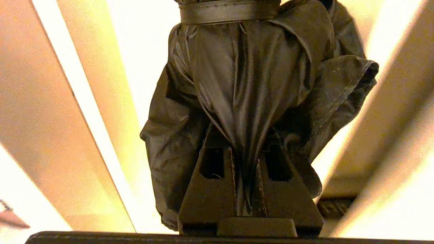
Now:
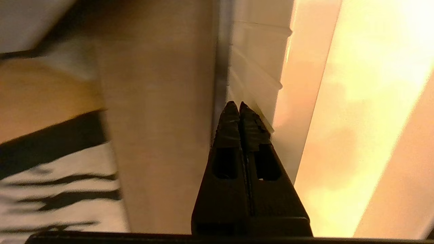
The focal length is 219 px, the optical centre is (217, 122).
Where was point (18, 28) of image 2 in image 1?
out of view
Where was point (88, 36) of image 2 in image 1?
out of view
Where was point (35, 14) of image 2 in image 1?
out of view
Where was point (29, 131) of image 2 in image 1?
out of view
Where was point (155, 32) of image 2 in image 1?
out of view
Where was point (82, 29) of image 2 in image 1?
out of view
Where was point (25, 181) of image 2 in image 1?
out of view
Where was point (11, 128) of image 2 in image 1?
out of view
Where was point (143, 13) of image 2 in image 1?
out of view
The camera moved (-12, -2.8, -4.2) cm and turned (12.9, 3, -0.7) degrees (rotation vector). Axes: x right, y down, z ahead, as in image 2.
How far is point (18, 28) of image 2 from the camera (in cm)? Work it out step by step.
Match in image 1: out of view, so can't triangulate
Depth by eye: about 21.4 cm
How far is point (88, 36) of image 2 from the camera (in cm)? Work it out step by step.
Match in image 1: out of view, so can't triangulate
Depth by eye: about 42.6 cm
